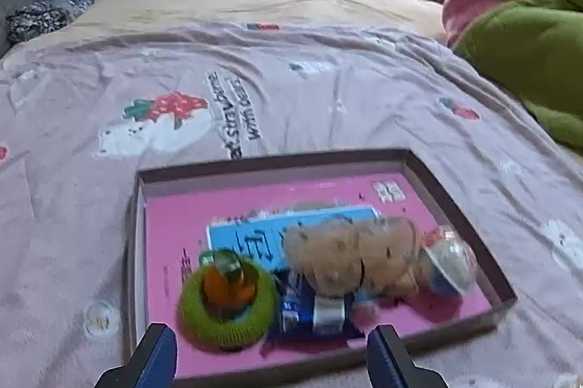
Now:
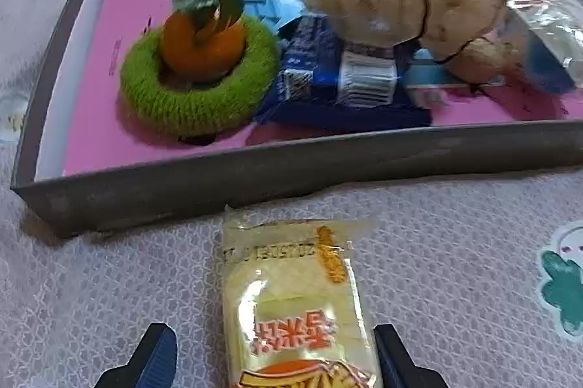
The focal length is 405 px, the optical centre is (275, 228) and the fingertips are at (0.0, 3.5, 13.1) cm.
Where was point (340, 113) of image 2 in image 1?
[314, 337]
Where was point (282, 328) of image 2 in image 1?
out of view
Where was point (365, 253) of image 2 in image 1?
out of view
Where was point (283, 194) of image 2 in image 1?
[283, 381]
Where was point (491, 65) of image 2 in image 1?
[407, 287]
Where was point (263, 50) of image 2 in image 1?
[267, 293]
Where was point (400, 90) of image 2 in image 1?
[347, 322]
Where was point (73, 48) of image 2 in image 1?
[138, 273]
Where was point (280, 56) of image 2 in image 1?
[278, 298]
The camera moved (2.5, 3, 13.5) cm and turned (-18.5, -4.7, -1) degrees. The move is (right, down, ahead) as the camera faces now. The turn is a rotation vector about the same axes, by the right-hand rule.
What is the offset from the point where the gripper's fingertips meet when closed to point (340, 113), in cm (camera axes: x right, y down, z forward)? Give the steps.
In image 1: (314, 337)
Lens distortion: too large to triangulate
Depth by eye ≈ 15.1 cm
Right of the camera = (x - centre x) * depth / focal length = (340 - 275) * 15.1 / 405 = 2.4 cm
Down from the camera = (y - centre y) * depth / focal length = (113 - 228) * 15.1 / 405 = -4.3 cm
Offset = (right, down, depth) - fingertips = (2.4, -4.3, 15.1) - (0.0, 3.5, 13.1) = (2.4, -7.8, 2.0) cm
Would the fingertips close on that exact spot? no
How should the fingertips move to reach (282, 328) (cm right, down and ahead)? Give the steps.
In image 1: out of view, so can't triangulate
Depth by eye ≈ 10.4 cm
Right of the camera = (x - centre x) * depth / focal length = (282 - 275) * 10.4 / 405 = 0.2 cm
Down from the camera = (y - centre y) * depth / focal length = (328 - 228) * 10.4 / 405 = 2.6 cm
Offset = (right, down, depth) - fingertips = (0.2, 2.6, 10.4) - (0.0, 3.5, 13.1) = (0.2, -0.9, -2.7) cm
Would the fingertips close on that exact spot? maybe
